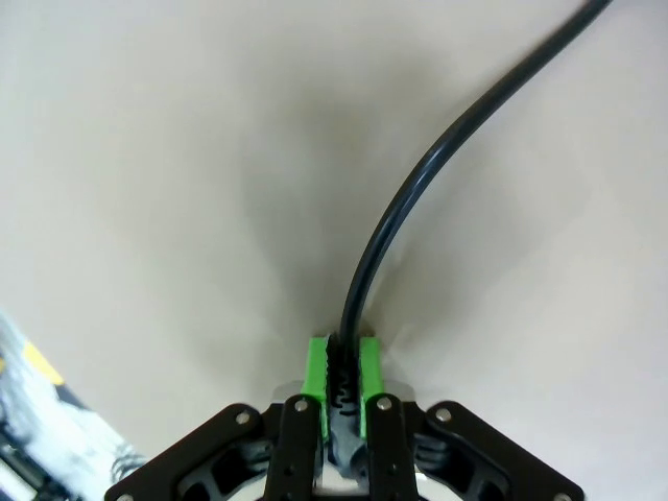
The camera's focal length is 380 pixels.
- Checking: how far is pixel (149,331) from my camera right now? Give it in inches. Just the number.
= 6
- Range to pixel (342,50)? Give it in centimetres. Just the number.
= 11
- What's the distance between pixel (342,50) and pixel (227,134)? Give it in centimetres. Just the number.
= 5
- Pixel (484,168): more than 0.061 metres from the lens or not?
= yes
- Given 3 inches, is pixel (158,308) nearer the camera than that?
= no
